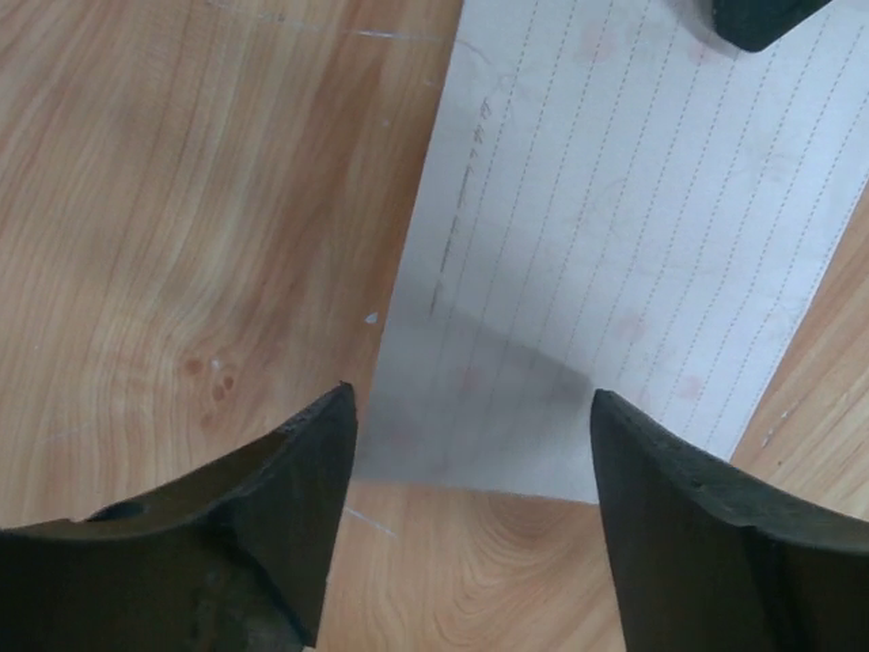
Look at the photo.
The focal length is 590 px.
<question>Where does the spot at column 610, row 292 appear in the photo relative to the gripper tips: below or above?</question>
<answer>In the photo, the spot at column 610, row 292 is above the gripper tips.</answer>
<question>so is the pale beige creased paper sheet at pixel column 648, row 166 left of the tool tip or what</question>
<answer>no</answer>
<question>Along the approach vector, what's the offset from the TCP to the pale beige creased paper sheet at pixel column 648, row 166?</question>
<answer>0.043 m in the pointing direction.</answer>
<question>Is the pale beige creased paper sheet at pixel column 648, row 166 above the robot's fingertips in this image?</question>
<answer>Yes.</answer>
